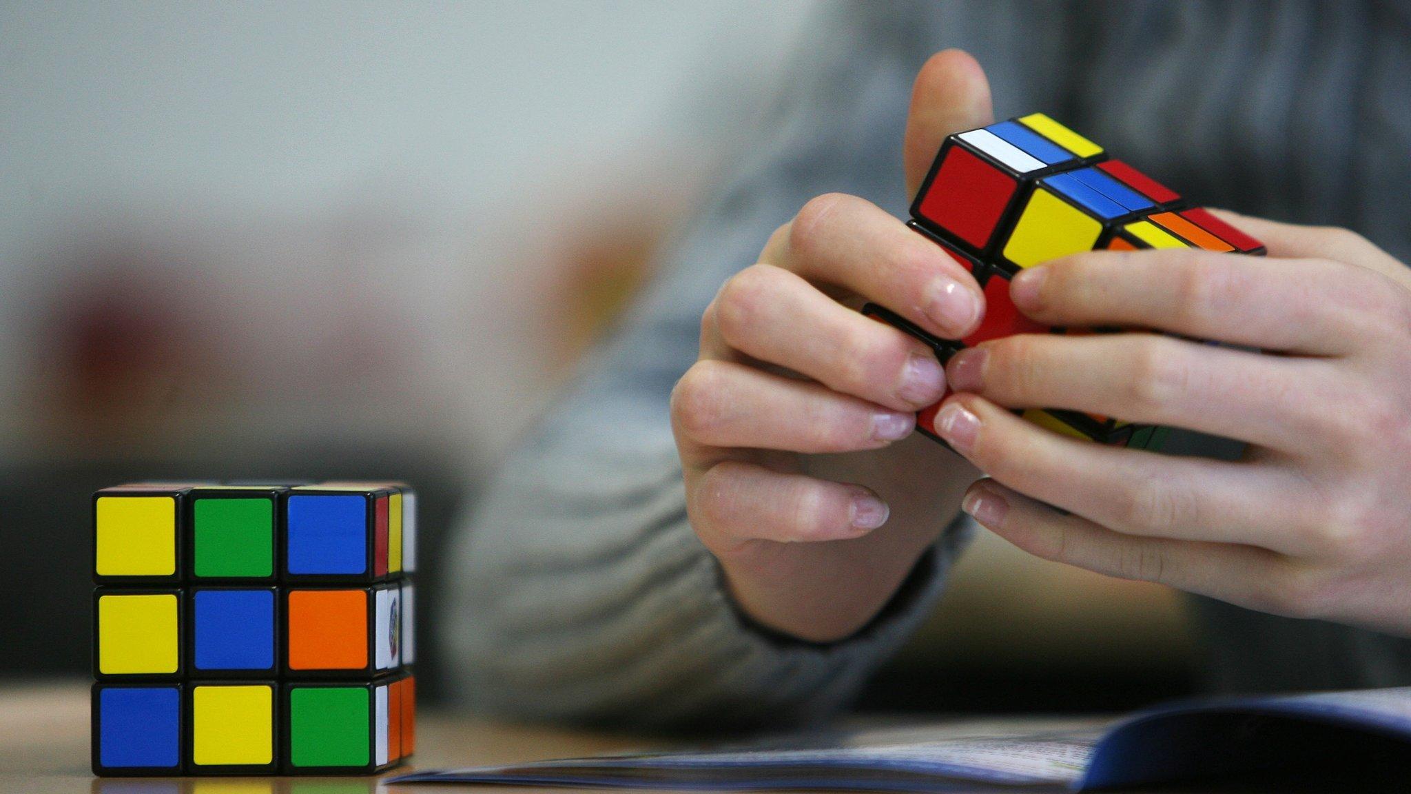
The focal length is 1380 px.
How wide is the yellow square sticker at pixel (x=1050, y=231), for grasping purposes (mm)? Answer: 17
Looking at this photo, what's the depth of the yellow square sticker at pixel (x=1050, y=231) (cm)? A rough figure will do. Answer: 25
